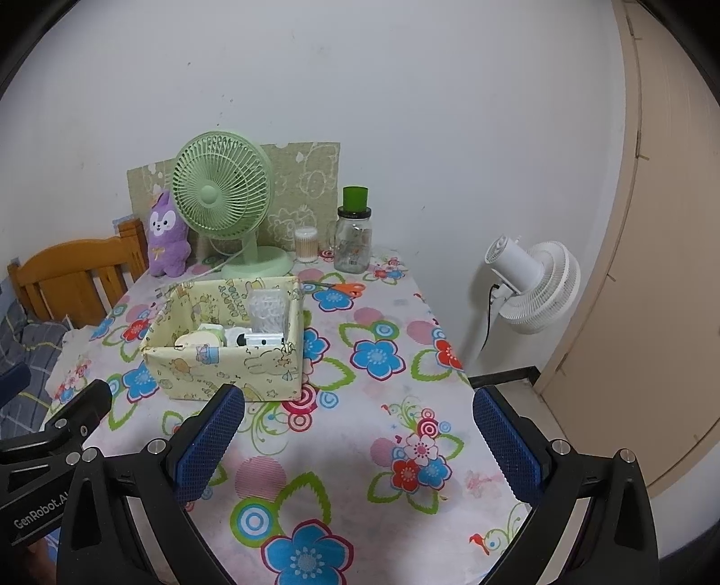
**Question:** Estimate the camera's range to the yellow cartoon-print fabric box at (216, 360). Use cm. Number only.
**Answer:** 26.7

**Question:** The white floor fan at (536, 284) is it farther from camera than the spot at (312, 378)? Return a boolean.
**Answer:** true

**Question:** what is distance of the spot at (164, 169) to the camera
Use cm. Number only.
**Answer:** 52.2

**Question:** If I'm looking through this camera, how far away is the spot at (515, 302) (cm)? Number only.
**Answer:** 67.9

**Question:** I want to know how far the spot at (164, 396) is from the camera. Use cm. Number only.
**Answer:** 30.9

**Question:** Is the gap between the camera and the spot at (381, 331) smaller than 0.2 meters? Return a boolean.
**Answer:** false

